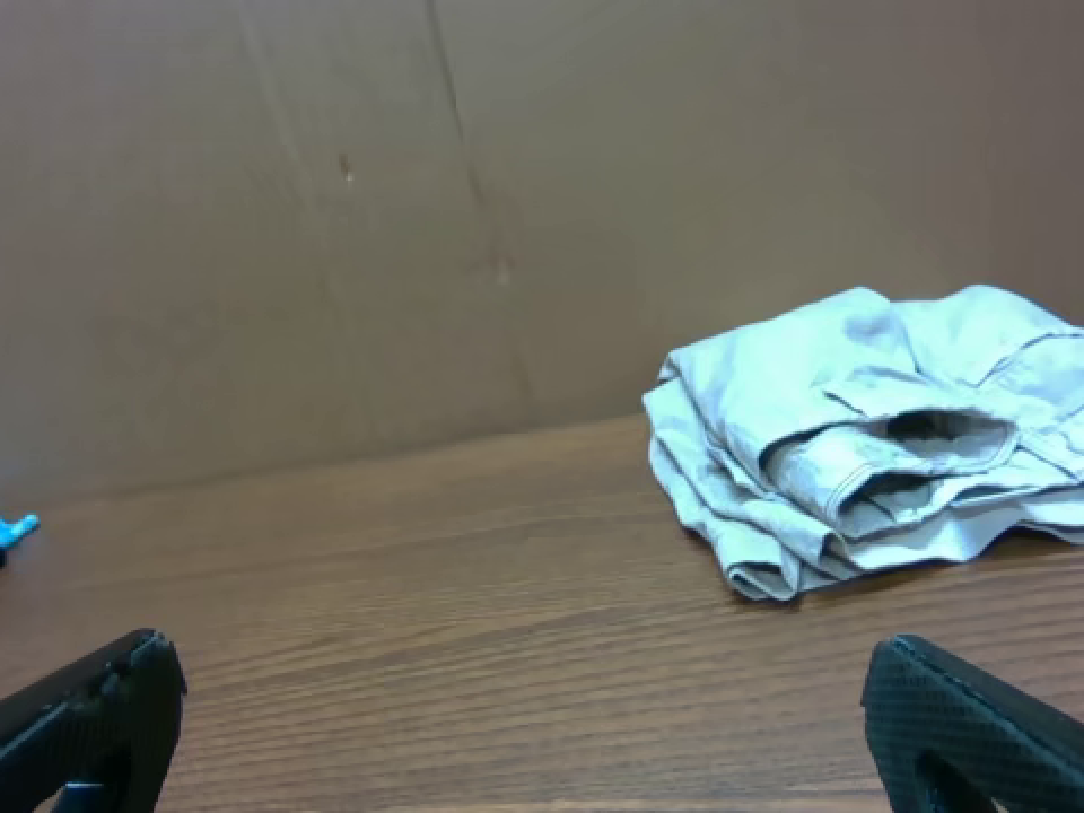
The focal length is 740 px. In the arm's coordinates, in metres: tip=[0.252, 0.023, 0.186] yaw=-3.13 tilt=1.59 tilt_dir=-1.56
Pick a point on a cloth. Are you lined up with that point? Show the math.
Cloth: pixel (881, 427)
Going straight down, the gripper lands: below the picture
Error right in the picture ≈ 0.175 m
Error up in the picture ≈ 0.310 m
Picture right, in the arm's axes = (cos(yaw), sin(yaw)) = (cos(-3.13), sin(-3.13)) = (-1.000, -0.012)
Picture up, in the arm's axes = (-sin(yaw), cos(yaw)) = (0.012, -1.000)
Move = error right * picture right + error up * picture up = 0.175 * (-1.000, -0.012) + 0.310 * (0.012, -1.000) = (-0.171, -0.312) m
New position = tip + move = (0.252, 0.023) + (-0.171, -0.312) = (0.081, -0.289) m
Length of the move = sqrt((-0.171)^2 + (-0.312)^2) = 0.356 m
Lined up (within 0.02 m)? 0.356 >= 0.02, so no
